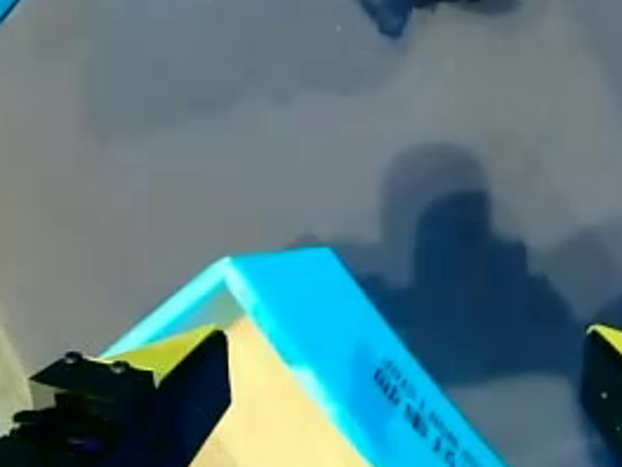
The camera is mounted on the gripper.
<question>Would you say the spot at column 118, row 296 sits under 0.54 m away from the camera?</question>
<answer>Yes</answer>
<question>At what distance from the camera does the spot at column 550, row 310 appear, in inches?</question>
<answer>11.6 in</answer>
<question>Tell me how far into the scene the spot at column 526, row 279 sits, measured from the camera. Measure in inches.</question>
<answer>11.8 in</answer>
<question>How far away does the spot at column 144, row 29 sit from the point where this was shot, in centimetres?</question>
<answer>38.4 cm</answer>
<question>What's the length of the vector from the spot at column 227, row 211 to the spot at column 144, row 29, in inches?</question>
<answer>6.9 in</answer>
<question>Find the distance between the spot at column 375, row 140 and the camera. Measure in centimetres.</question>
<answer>32.7 cm</answer>
